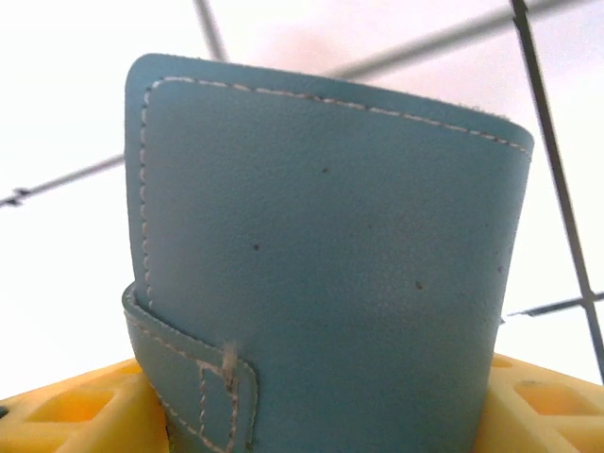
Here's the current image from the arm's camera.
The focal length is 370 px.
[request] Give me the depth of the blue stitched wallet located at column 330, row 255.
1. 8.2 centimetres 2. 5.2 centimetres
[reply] 2.
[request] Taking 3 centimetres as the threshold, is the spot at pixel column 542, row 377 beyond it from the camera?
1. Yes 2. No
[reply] 1.
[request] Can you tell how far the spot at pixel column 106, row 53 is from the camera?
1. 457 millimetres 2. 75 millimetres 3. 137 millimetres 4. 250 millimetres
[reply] 3.
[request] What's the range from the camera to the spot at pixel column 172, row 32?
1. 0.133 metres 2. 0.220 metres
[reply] 1.
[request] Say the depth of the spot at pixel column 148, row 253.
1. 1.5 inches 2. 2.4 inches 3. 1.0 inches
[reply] 2.
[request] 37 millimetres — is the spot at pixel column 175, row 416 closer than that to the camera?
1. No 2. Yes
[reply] 1.
